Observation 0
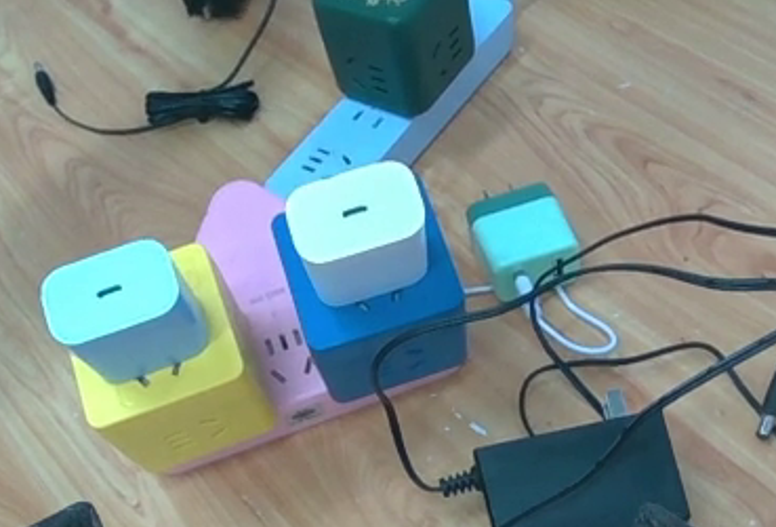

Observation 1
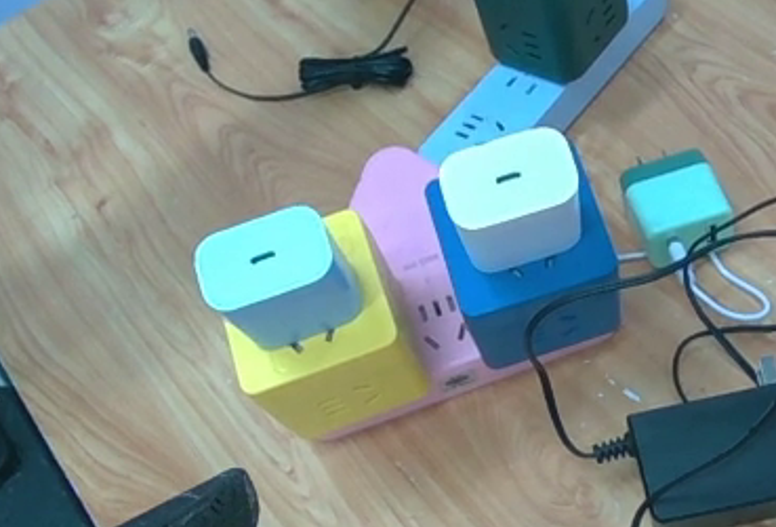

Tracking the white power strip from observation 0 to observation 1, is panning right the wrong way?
No
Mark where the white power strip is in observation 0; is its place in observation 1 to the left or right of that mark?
Right
